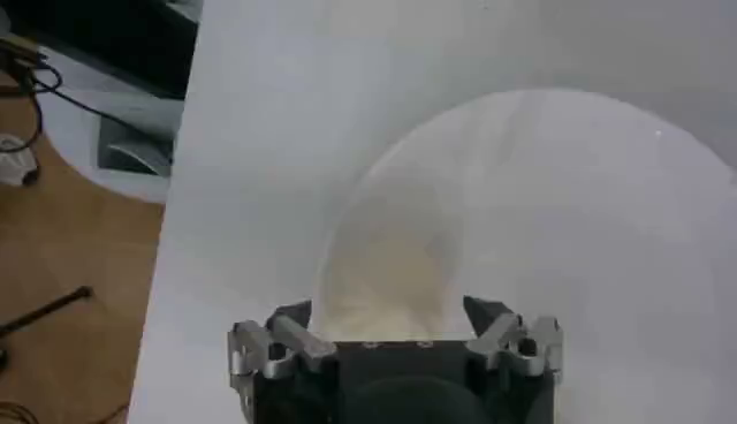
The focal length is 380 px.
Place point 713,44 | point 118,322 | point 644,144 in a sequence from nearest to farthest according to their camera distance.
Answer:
point 644,144, point 713,44, point 118,322

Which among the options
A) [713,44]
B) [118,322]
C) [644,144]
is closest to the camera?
[644,144]

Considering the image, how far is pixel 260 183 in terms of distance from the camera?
274 mm

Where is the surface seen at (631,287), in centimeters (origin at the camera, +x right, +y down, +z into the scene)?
(17.9, 4.8, 25.6)

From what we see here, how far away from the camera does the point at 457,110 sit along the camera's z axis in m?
0.248

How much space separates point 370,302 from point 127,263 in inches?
38.14

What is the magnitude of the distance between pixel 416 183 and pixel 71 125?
0.891 m

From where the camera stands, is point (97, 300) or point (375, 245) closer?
point (375, 245)

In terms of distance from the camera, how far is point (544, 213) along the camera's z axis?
0.260 metres

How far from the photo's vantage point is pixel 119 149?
0.800m

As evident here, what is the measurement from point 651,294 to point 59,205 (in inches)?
50.02

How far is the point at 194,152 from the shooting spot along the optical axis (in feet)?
0.910

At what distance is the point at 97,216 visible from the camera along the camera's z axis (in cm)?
98.8

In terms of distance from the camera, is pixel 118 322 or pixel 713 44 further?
pixel 118 322

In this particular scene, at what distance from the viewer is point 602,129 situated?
24.8 cm

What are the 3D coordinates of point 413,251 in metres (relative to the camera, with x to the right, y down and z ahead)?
(0.029, 0.023, 0.254)

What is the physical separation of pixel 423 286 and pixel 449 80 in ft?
0.498

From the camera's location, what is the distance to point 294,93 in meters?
0.280

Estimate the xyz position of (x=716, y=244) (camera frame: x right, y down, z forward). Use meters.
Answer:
(0.229, 0.018, 0.246)

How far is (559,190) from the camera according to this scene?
258mm

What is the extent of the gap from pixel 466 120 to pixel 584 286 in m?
0.140

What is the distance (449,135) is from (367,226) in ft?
0.268
